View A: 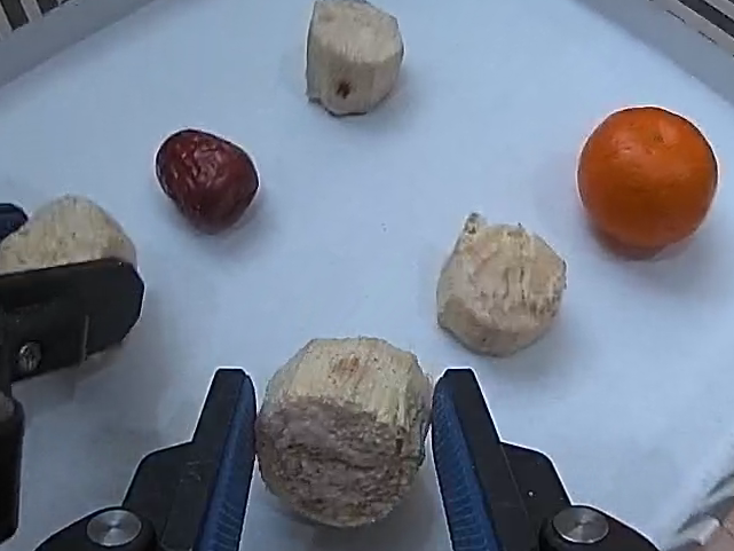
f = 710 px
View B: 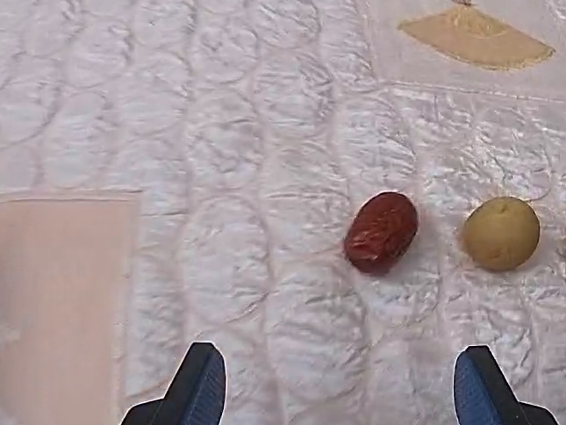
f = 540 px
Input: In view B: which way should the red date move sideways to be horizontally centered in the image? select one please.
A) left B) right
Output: A
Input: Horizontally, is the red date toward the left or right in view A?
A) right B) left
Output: B
